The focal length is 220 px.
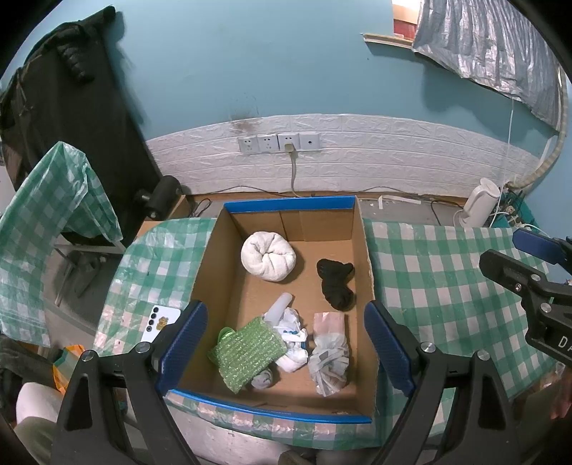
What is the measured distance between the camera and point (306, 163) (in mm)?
892

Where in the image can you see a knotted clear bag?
(329, 357)

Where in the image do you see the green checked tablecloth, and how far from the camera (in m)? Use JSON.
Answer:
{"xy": [429, 272], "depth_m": 0.347}

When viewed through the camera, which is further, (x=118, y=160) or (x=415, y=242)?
(x=118, y=160)

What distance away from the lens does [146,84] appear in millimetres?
604

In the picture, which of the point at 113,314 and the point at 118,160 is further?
the point at 118,160

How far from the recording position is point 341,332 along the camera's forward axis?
0.894ft

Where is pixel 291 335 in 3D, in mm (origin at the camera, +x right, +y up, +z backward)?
(10, -130, -283)

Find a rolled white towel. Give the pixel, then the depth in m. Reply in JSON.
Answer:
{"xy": [268, 255], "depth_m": 0.355}

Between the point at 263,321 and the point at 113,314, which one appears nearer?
the point at 263,321

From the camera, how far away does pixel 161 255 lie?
458 millimetres

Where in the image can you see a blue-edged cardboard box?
(363, 272)

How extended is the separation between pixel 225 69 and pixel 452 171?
1.044 m

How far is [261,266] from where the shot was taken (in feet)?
1.113

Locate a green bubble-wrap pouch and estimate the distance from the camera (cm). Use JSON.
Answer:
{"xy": [246, 352], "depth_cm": 27.2}

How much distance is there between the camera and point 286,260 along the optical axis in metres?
0.348

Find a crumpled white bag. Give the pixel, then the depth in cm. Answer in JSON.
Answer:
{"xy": [291, 336], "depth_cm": 28.1}

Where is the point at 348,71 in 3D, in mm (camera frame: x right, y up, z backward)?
(212, 570, -550)

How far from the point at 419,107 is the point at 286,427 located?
97.6 centimetres

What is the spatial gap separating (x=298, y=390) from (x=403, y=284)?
24.0 centimetres

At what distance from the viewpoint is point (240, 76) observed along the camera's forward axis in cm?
60.9

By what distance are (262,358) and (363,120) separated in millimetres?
811

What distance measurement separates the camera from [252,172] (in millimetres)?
966
